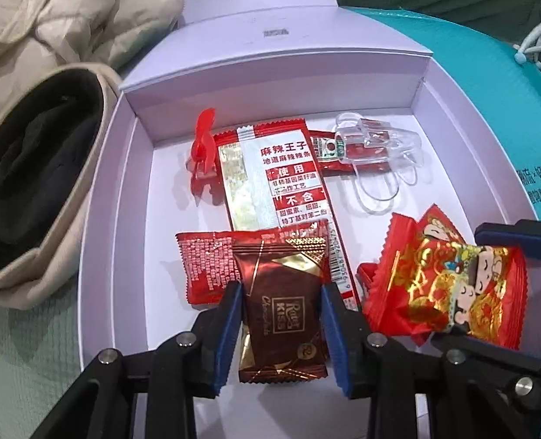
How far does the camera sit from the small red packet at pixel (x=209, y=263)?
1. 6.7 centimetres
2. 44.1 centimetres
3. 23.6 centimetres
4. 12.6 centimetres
4. 12.6 centimetres
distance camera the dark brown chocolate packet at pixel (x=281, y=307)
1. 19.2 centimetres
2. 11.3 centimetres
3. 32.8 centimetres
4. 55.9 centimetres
2. 11.3 centimetres
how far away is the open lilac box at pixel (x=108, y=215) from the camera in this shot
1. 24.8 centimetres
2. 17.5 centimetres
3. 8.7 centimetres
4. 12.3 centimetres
4. 12.3 centimetres
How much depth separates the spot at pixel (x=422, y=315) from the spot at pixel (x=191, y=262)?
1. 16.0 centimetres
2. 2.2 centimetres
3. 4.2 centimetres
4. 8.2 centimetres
3. 4.2 centimetres
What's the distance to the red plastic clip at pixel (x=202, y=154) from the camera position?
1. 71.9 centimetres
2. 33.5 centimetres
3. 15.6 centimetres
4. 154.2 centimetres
3. 15.6 centimetres
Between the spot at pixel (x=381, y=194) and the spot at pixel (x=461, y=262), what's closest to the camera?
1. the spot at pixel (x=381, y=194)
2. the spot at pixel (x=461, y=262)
2. the spot at pixel (x=461, y=262)
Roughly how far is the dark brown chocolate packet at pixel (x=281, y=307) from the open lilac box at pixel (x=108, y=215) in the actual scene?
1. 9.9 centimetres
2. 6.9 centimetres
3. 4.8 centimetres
1. 9.9 centimetres
